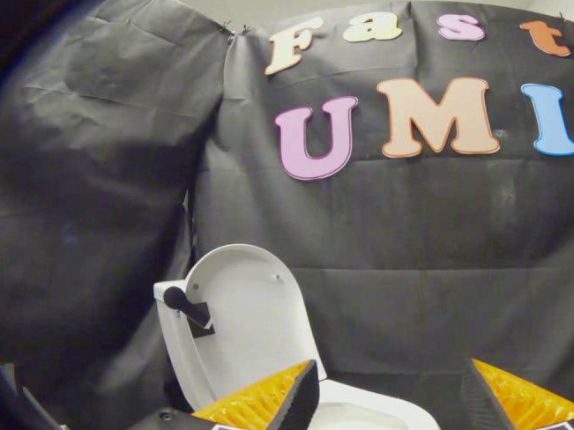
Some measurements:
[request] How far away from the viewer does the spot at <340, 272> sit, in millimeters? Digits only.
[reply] 858
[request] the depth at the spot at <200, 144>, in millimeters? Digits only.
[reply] 1095
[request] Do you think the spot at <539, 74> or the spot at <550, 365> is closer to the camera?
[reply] spot at <550, 365>
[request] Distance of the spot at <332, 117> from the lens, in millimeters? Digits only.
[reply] 897
